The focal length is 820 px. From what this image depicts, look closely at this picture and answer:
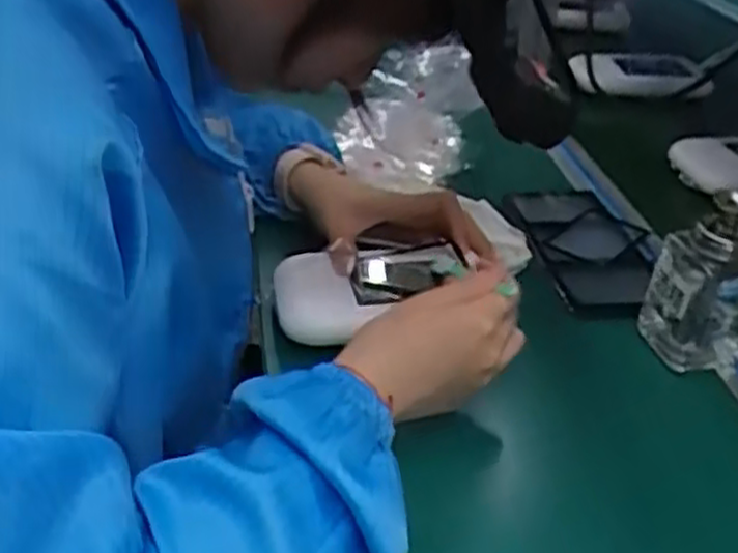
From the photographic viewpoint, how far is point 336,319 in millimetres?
561

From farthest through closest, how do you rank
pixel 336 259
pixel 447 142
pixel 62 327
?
pixel 447 142 → pixel 336 259 → pixel 62 327

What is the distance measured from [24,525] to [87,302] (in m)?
0.082

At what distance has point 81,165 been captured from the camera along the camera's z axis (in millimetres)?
289

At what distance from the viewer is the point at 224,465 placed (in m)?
0.375

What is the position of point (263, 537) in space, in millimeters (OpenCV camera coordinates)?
(-47, 116, 363)

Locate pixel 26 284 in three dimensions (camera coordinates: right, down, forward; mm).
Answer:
(-125, 3, 295)

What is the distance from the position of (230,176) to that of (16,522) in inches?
10.44

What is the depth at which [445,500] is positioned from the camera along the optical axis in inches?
20.41

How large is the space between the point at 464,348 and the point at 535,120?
0.140 m

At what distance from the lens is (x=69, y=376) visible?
0.991 ft

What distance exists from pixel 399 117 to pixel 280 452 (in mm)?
598

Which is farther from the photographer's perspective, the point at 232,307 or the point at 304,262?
the point at 304,262

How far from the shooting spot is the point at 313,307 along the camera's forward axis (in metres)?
0.560

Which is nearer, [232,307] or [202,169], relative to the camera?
[202,169]

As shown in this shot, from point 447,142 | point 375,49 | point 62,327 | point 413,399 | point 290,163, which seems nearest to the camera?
point 62,327

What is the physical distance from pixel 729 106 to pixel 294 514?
87.1 centimetres

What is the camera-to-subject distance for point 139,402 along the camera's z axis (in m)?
0.471

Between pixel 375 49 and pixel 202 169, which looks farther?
pixel 375 49

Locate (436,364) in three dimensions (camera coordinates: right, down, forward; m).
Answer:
(0.037, 0.048, 0.454)

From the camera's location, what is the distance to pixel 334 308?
0.557 meters

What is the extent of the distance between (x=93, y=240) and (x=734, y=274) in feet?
1.386

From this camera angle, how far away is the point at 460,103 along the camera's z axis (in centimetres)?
109.9
